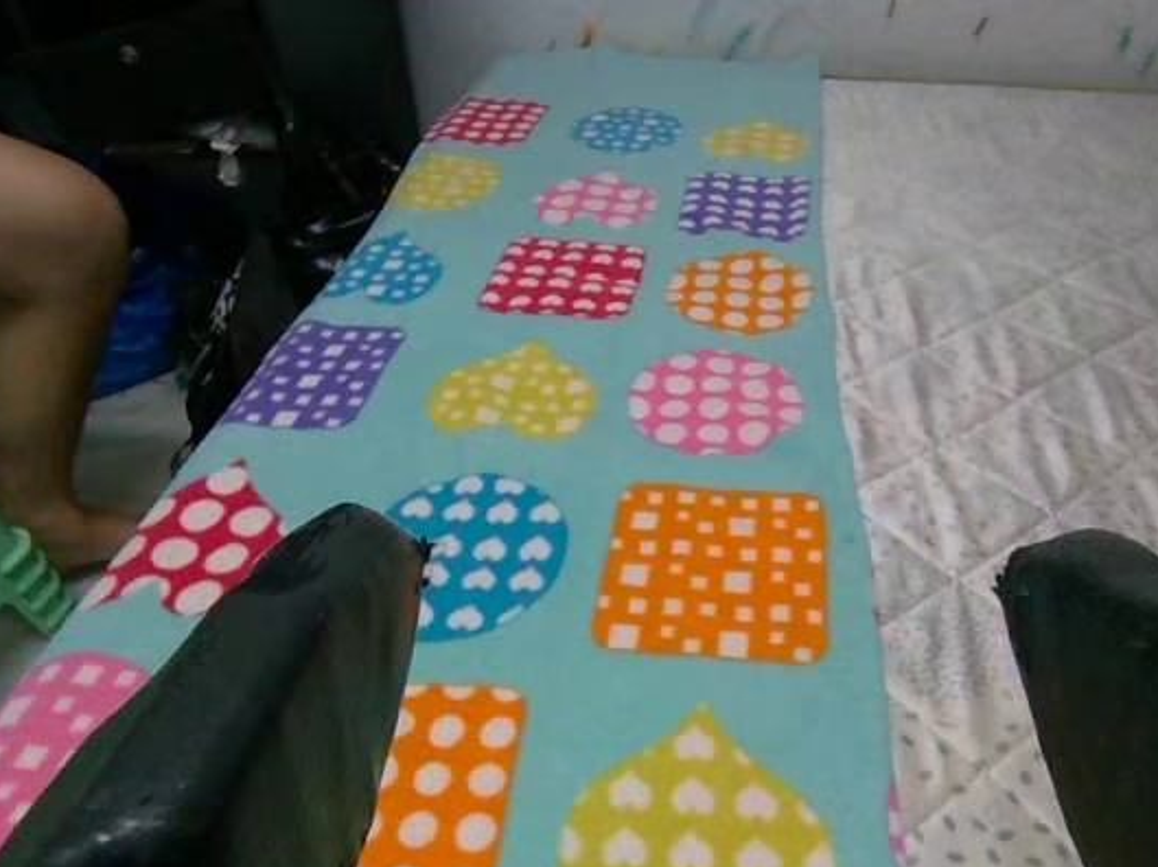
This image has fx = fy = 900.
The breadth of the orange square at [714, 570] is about 14 centimeters.
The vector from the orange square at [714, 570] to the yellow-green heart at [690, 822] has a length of 17 centimeters.
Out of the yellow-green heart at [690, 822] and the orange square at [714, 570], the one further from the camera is the orange square.
